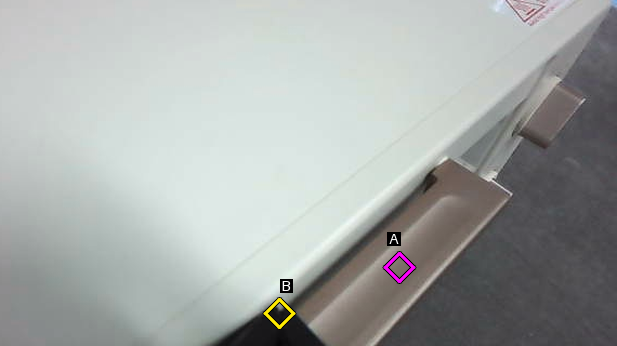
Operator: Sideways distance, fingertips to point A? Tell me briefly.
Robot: Estimate: 37 mm right.
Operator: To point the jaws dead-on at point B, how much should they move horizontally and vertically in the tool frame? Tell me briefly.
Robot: You'd go 1 mm left and 6 mm up.
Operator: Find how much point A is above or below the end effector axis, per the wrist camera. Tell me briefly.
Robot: Move 4 mm up.
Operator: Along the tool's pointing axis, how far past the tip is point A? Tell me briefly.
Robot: Something like 36 mm.
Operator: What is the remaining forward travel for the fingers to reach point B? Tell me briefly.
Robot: Around 5 mm to go.
